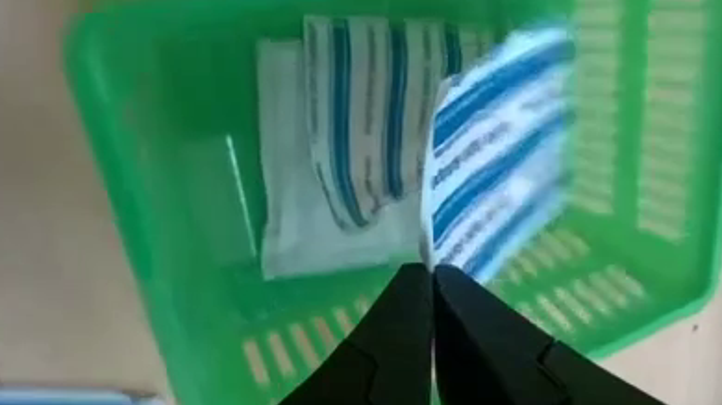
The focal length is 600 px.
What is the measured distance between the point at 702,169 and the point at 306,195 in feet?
0.367

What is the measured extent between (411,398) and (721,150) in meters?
0.139

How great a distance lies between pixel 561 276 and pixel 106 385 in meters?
0.140

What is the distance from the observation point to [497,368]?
68mm

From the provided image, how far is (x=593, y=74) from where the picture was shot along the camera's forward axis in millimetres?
186

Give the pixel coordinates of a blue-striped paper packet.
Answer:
(500, 143)

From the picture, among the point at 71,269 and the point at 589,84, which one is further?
the point at 589,84

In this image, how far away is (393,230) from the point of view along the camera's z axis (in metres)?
0.178

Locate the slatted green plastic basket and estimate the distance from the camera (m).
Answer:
(667,106), 0.168 m

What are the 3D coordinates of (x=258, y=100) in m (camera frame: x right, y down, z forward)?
(-0.027, -0.026, 0.158)

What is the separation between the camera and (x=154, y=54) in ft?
0.475

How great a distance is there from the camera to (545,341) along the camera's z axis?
0.074 m

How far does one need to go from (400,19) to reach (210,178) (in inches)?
2.60

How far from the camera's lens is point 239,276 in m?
0.174

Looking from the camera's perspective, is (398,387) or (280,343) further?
(280,343)

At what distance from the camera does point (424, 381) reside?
65mm

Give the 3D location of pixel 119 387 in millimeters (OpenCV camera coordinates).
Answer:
(-68, 52, 173)

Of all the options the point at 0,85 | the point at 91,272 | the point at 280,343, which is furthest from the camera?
the point at 280,343

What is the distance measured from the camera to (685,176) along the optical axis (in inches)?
6.71
